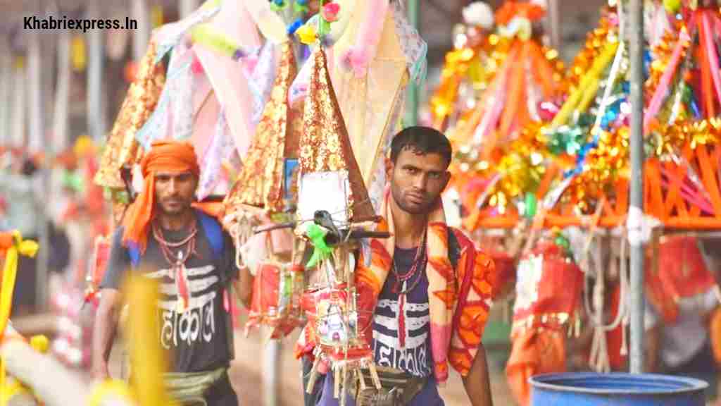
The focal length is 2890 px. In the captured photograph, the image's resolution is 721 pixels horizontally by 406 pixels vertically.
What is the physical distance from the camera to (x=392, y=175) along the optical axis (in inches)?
366

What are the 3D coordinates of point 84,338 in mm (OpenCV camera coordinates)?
(-2374, 1164, 24797)

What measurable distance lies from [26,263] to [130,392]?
30331 mm

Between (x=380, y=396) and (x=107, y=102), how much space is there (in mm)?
34653

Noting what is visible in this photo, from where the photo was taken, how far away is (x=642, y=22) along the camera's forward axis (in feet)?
36.4

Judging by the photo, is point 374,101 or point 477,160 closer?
point 374,101

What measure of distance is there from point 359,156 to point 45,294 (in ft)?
82.7

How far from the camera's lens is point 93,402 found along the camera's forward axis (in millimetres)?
3799

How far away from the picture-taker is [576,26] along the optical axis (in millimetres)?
37437

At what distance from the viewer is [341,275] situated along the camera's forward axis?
8.84 m

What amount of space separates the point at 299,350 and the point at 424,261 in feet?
1.60

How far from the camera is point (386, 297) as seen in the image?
914 centimetres

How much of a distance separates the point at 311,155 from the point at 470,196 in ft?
17.2

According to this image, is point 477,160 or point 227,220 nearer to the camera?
point 227,220

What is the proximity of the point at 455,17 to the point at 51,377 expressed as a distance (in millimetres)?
23562

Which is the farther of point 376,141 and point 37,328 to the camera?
point 37,328

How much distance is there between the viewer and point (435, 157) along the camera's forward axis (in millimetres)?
9133

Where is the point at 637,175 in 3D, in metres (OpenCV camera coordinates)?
(1.04, -0.10, 10.82)

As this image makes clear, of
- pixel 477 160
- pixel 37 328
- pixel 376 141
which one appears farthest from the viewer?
pixel 37 328

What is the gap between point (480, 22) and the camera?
16969 millimetres

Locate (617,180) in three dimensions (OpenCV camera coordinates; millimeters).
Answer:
(1144, -102, 12867)

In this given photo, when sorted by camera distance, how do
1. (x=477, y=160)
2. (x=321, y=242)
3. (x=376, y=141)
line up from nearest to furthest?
(x=321, y=242)
(x=376, y=141)
(x=477, y=160)

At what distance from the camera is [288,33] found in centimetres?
1143
